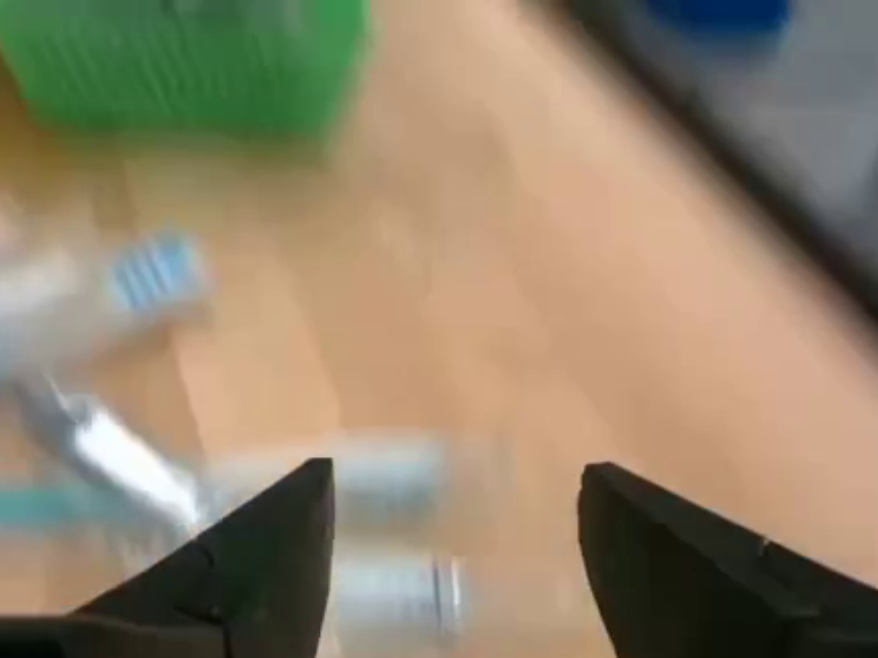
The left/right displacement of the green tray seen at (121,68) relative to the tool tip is 0.115 metres left.
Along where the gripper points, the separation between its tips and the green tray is 0.182 metres.
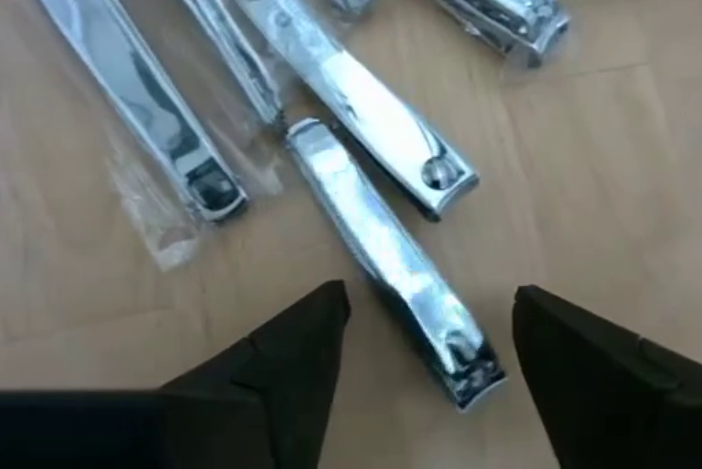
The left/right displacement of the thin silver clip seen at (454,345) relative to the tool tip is 0.005 metres right.
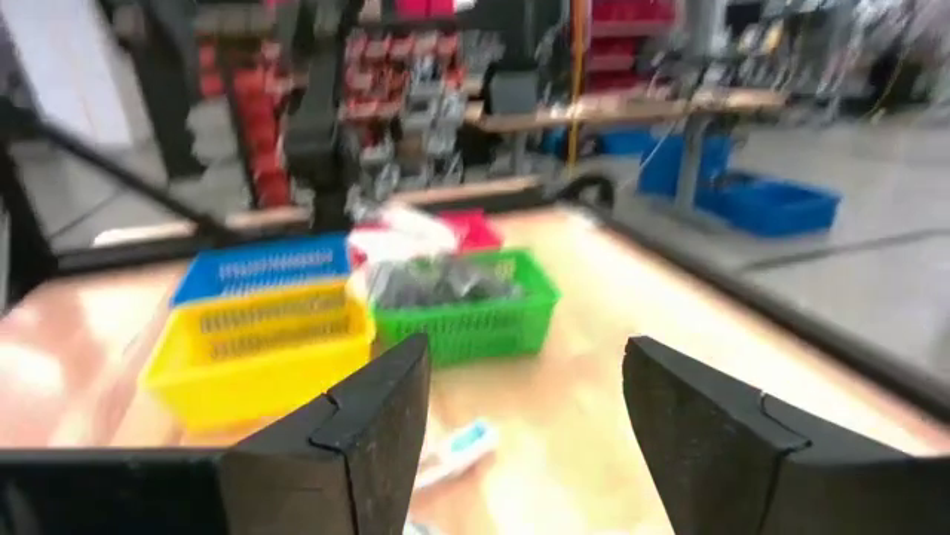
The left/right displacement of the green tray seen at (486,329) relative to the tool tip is 0.004 metres left.
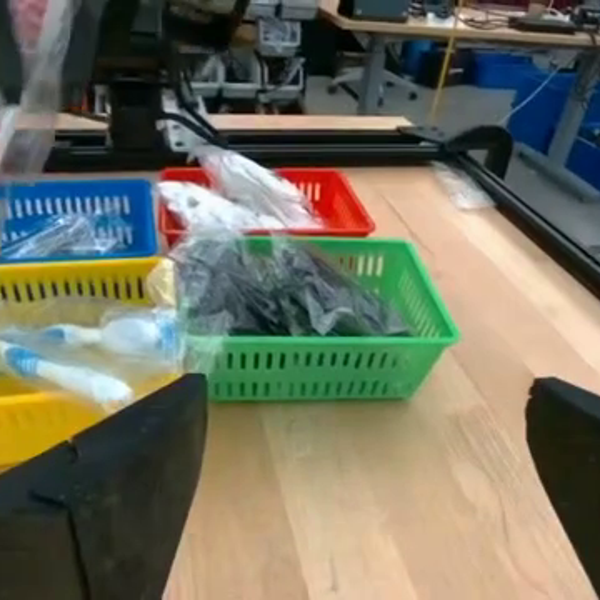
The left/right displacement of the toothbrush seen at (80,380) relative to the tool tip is 0.114 metres left.
